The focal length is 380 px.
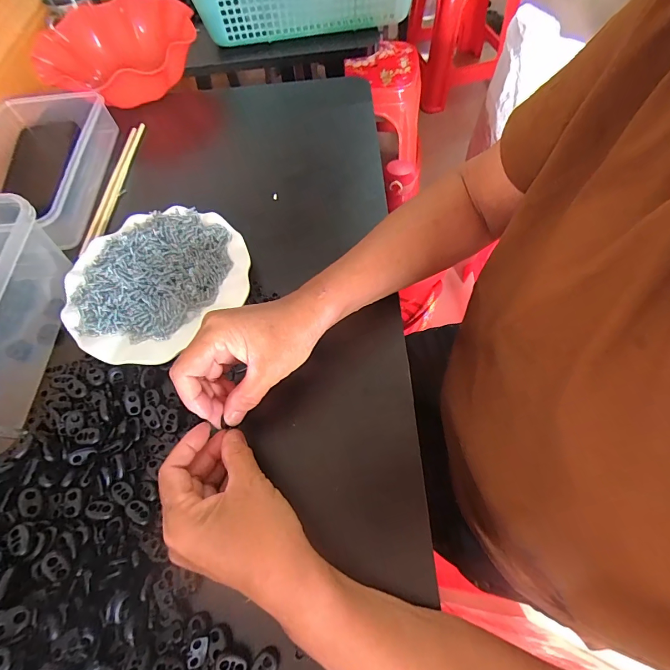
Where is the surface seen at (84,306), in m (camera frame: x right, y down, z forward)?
(-0.247, -0.029, 0.379)

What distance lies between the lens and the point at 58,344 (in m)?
0.398

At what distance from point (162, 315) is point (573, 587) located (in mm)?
391

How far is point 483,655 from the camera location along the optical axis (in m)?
0.227

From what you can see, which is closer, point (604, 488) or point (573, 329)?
point (604, 488)

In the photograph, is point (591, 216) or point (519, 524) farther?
point (519, 524)

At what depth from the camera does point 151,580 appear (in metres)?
0.277

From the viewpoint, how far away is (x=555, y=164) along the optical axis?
10.00 inches

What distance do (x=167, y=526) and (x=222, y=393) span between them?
0.341 ft

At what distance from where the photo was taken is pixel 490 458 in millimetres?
309

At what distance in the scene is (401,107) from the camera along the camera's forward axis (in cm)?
113.2

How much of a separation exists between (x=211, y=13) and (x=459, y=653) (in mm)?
796

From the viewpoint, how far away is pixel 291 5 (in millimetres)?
566

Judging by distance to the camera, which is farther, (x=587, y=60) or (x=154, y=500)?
(x=154, y=500)

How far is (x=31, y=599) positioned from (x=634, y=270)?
40.6 cm

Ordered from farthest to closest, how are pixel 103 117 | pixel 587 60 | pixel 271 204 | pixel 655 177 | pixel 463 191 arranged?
pixel 103 117
pixel 271 204
pixel 463 191
pixel 587 60
pixel 655 177

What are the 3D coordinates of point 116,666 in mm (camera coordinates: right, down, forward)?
(-142, 214, 253)

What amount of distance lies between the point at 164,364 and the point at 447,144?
1852 millimetres

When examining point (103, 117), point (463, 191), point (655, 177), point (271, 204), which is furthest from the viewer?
point (103, 117)

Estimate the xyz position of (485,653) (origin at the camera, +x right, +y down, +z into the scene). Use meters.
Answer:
(0.090, 0.188, 0.228)

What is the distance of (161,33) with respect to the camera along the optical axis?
23.55 inches

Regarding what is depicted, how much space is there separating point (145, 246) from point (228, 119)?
0.890 ft

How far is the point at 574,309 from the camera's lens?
0.746 ft
